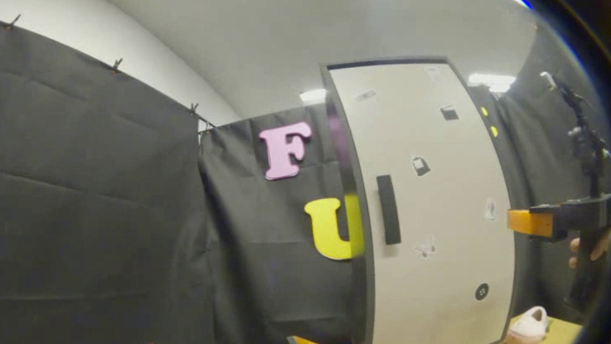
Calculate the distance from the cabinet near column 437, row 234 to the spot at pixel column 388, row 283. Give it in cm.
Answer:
roughly 15.2 cm
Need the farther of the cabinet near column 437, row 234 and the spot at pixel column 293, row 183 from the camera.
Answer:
the spot at pixel column 293, row 183
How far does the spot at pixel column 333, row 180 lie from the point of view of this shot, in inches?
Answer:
roughly 47.6 in
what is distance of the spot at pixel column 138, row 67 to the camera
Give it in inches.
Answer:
roughly 55.2 in
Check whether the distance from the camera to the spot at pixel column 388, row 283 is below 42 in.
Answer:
yep
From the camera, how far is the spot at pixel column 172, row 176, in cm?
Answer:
roughly 105.1 cm
